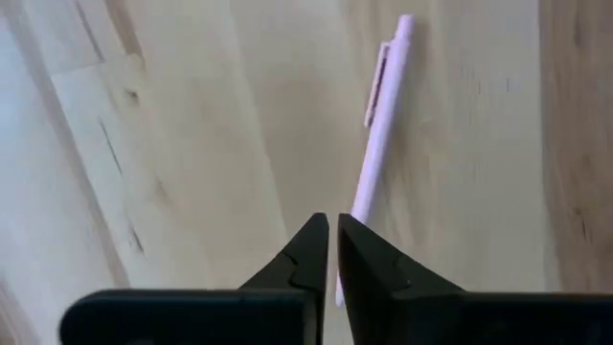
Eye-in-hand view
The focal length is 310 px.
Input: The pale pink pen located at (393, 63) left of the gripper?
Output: nope
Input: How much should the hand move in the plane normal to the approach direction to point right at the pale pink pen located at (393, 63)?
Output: Right by 1.1 inches, then up by 2.2 inches.
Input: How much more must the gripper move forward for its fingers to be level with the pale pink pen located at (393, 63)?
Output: 2.0 inches.
